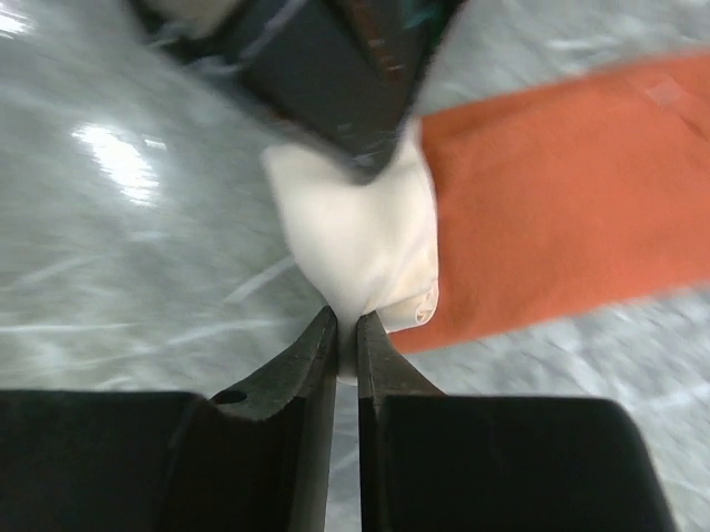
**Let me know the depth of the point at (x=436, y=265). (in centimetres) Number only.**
14.3

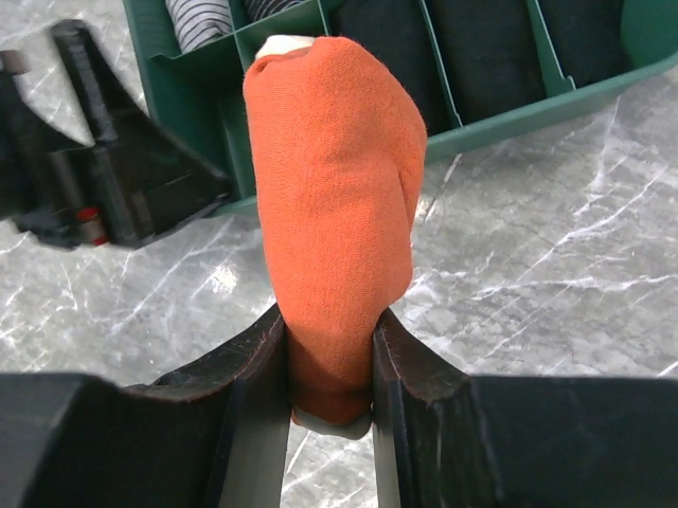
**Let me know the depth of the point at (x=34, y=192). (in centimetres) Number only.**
19.4

